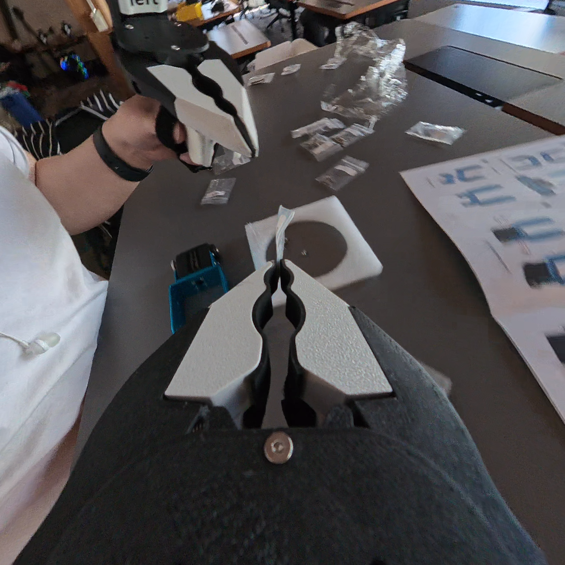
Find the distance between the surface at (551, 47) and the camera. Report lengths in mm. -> 1164 mm.
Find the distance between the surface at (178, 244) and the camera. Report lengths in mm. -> 313 mm.
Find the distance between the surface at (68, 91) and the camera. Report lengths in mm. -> 4428 mm.
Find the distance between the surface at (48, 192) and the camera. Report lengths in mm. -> 313 mm.
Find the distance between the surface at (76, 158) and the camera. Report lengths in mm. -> 297 mm.
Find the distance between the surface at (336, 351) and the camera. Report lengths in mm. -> 77 mm.
